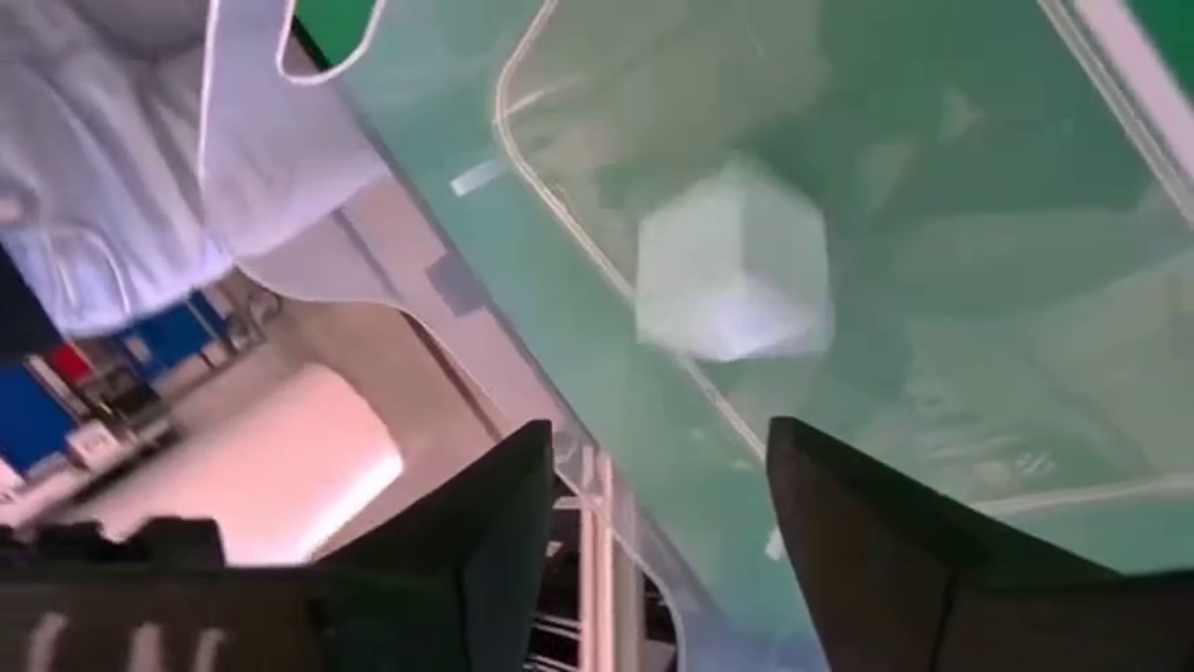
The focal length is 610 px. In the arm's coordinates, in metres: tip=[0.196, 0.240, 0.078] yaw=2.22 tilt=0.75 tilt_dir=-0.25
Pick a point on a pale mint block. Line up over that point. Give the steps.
Pale mint block: pixel (749, 290)
Spot straight below the gripper: (759, 316)
Offset right in the picture ≈ -0.004 m
Offset up in the picture ≈ 0.005 m
Picture right, in the arm's axes = (cos(yaw), sin(yaw)) = (cos(2.22), sin(2.22)) = (-0.605, 0.797)
Picture up, in the arm's axes = (-sin(yaw), cos(yaw)) = (-0.797, -0.605)
Move = offset right × picture right + offset up × picture up = -0.004 × (-0.605, 0.797) + 0.005 × (-0.797, -0.605) = (-0.002, -0.006) m
Target = tip + move = (0.196, 0.240) + (-0.002, -0.006) = (0.194, 0.234) m
Length of the move = √((-0.002)² + (-0.006)²) = 0.006 m
Already lined up (within 0.02 m)? 0.006 < 0.02, so yes
